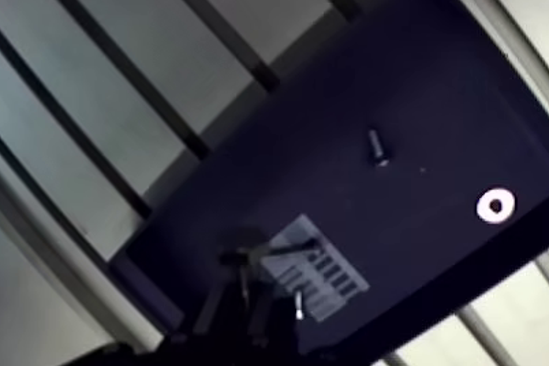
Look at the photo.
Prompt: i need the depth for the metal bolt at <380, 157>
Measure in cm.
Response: 23.0 cm

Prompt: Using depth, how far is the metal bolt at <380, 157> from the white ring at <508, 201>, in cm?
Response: 6.4 cm

